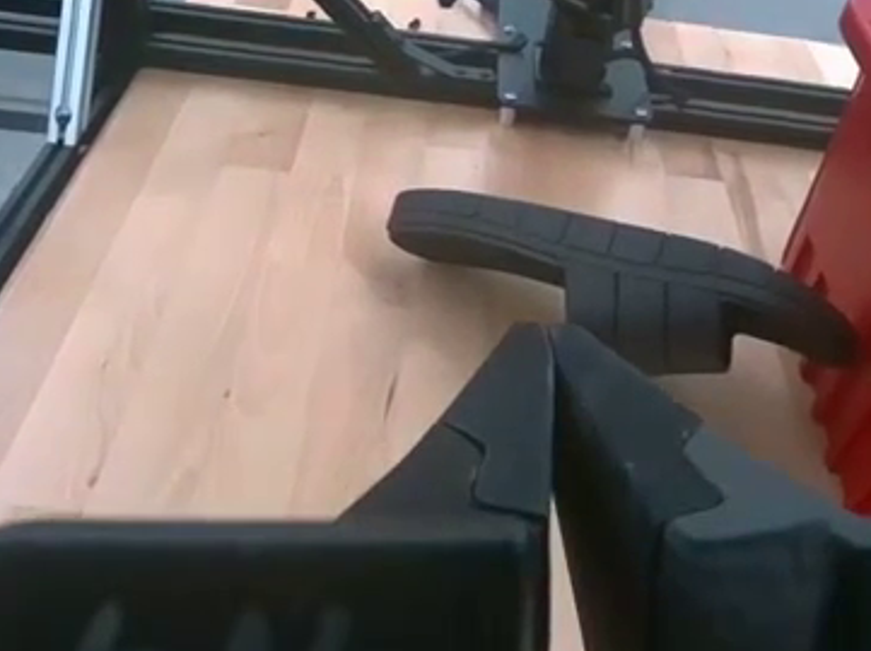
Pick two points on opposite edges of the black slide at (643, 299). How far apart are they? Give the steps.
Physical size ≈ 26.6 cm
Opposite edges: (397, 245), (856, 347)
Size in the image = √((856 − 397)² + (347 − 245)²) = 470 px
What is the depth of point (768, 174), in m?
0.638
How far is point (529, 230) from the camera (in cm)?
41.9
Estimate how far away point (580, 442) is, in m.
0.081
